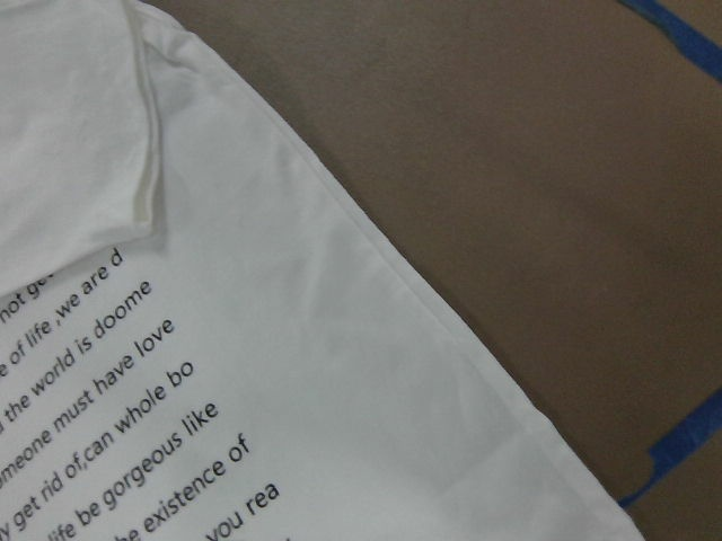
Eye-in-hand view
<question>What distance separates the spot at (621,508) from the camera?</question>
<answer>17.8 centimeters</answer>
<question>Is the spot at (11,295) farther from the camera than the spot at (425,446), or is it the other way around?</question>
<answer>the spot at (11,295)</answer>
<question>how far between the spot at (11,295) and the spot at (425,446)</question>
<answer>21.7 centimeters</answer>
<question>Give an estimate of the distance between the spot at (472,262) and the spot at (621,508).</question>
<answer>9.9 centimeters</answer>
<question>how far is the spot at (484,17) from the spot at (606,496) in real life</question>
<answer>18.5 centimeters</answer>
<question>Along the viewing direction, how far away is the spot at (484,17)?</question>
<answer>20.9 centimeters</answer>
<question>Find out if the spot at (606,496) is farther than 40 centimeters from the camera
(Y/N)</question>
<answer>N</answer>
